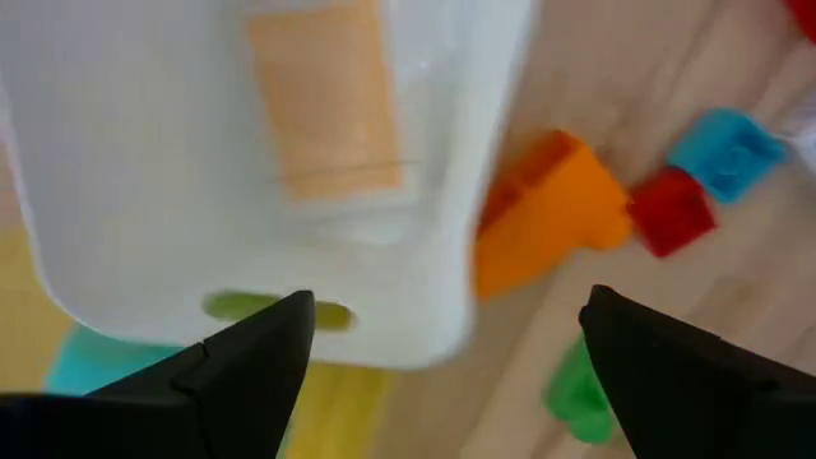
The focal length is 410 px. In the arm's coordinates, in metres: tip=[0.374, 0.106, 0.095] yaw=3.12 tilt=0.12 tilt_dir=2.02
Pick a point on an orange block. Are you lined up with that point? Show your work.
Orange block: pixel (548, 211)
Where the gripper would land: (425, 194)
Gap right in the image ≈ 0.056 m
Gap up in the image ≈ -0.007 m
Image right, in the arm's axes = (cos(yaw), sin(yaw)) = (cos(3.12), sin(3.12)) = (-1.000, 0.022)
Image up, in the arm's axes = (-sin(yaw), cos(yaw)) = (-0.022, -1.000)
Move = gap right · image right + gap up · image up = 0.056 · (-1.000, 0.022) + (-0.007) · (-0.022, -1.000) = (-0.056, 0.008) m
Target = tip + move = (0.374, 0.106) + (-0.056, 0.008) = (0.318, 0.114) m
Distance to move = √((-0.056)² + 0.008²) = 0.057 m
Lined up (within 0.02 m)? 0.057 ≥ 0.02, so no
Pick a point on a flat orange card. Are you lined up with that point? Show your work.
Flat orange card: pixel (325, 102)
Where the gripper would land: (425, 194)
Gap right in the image ≈ -0.041 m
Gap up in the image ≈ 0.040 m
Image right, in the arm's axes = (cos(yaw), sin(yaw)) = (cos(3.12), sin(3.12)) = (-1.000, 0.022)
Image up, in the arm's axes = (-sin(yaw), cos(yaw)) = (-0.022, -1.000)
Move = gap right · image right + gap up · image up = -0.041 · (-1.000, 0.022) + 0.040 · (-0.022, -1.000) = (0.040, -0.041) m
Target = tip + move = (0.374, 0.106) + (0.040, -0.041) = (0.414, 0.065) m
Distance to move = √(0.040² + (-0.041)²) = 0.057 m
Lined up (within 0.02 m)? 0.057 ≥ 0.02, so no
